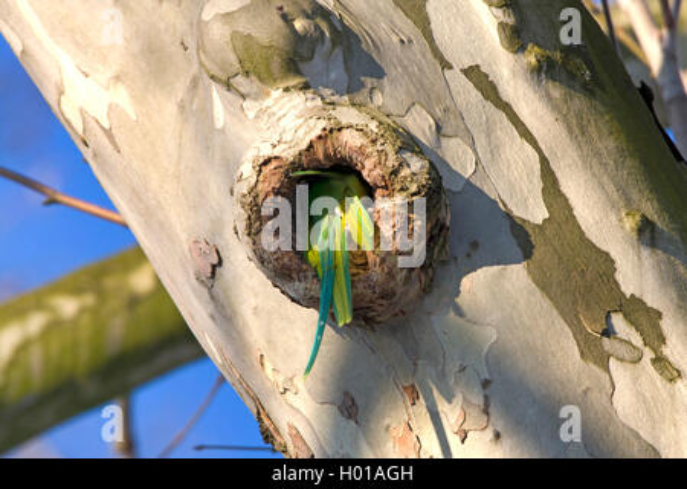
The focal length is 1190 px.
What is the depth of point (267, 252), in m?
1.085
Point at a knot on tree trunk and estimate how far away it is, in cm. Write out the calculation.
Location: (388, 211)
Endpoints: (237, 179), (446, 245)
Size in pixels = sqrt((446 - 237)^2 + (245 - 179)^2) = 219 px
Real size: about 19.9 cm
Depth = focal length * real size / size in pixels = 1190 * 19.9 / 219 = 108.1 cm
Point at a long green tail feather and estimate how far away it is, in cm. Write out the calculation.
Location: (324, 286)
Endpoints: (307, 375), (330, 217)
Size in pixels = sqrt((330 - 307)^2 + (375 - 217)^2) = 160 px
Real size: about 14.2 cm
Depth = focal length * real size / size in pixels = 1190 * 14.2 / 160 = 105.6 cm
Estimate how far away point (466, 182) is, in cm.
111.1
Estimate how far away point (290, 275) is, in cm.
108.2
